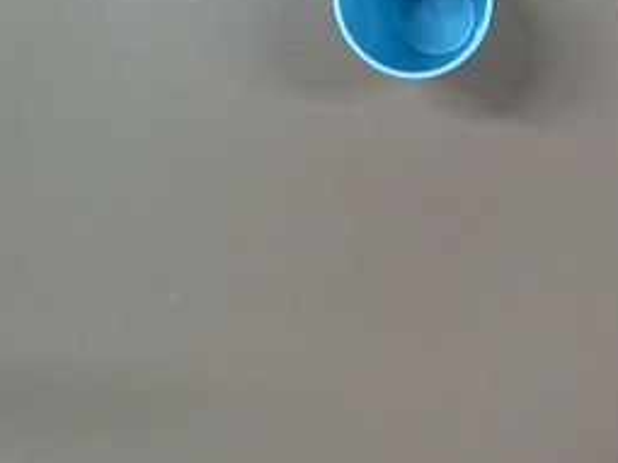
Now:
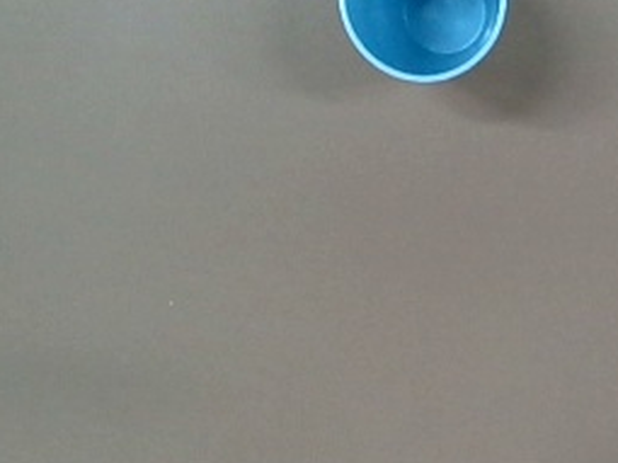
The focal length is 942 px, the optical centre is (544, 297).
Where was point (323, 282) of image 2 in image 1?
[321, 276]
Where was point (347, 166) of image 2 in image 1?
[343, 163]
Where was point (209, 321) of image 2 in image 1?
[211, 315]
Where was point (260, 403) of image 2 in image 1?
[261, 395]
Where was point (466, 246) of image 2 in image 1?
[459, 239]
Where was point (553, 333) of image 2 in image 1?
[544, 323]
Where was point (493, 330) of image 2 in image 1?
[485, 321]
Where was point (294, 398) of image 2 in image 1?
[293, 390]
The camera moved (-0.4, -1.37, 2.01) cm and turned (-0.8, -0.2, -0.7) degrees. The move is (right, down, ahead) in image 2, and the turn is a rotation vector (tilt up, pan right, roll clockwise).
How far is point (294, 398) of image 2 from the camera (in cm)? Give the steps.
Match in image 1: (293, 390)
Lens distortion: small
Corrected for the turn = (293, 390) rotated by (0.8, 0.2, 0.7) degrees = (296, 374)
Shift in y = 374 - 398 = -24 px
Pixels from centre = 374 - 297 = 77 px
Depth = (focal length * move down - pixels from centre * move ahead) / shift = (942 * (-1.37) - 77 * 2.01) / (-24) = (-1290.54 - 154.77) / (-24) = -1445.31 / (-24) = 60.2 cm
